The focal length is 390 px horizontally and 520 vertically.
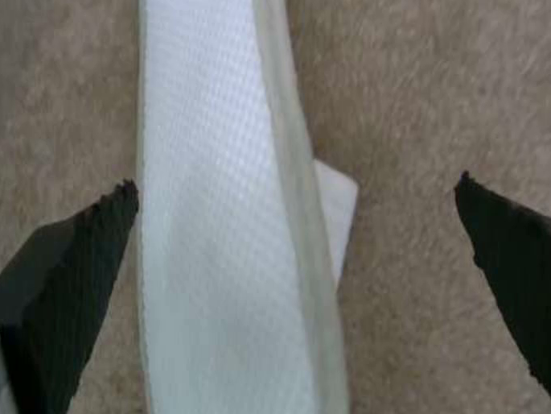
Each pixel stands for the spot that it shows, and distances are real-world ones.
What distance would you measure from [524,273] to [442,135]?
8.4 centimetres

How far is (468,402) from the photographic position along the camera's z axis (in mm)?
163

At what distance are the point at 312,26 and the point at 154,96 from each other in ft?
0.264

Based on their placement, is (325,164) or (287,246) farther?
(325,164)

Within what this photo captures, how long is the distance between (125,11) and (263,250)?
0.507 feet

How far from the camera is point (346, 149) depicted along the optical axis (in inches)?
7.19

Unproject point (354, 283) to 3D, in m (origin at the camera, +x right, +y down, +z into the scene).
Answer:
(0.036, 0.026, 0.178)

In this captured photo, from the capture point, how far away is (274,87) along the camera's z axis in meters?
0.128

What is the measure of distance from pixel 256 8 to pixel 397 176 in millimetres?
85

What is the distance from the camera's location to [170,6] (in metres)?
0.175

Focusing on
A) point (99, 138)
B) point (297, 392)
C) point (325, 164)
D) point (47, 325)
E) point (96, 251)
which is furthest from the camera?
point (99, 138)

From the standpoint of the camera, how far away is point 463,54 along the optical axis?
0.564 ft

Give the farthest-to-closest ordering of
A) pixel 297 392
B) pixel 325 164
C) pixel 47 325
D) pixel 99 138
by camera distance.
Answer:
pixel 99 138 > pixel 325 164 > pixel 297 392 > pixel 47 325

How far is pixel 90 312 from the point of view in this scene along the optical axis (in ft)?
0.304

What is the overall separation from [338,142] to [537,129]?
0.268ft

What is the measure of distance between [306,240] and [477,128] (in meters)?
0.096

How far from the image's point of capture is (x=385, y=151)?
0.582ft

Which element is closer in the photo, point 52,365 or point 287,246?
point 52,365

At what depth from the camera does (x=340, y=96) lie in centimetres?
18.5

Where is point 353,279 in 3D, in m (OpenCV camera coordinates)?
(0.035, 0.024, 0.179)

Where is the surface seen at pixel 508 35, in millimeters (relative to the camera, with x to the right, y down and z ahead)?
(100, -55, 168)

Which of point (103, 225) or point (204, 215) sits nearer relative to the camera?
point (103, 225)

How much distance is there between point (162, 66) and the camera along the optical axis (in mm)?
177
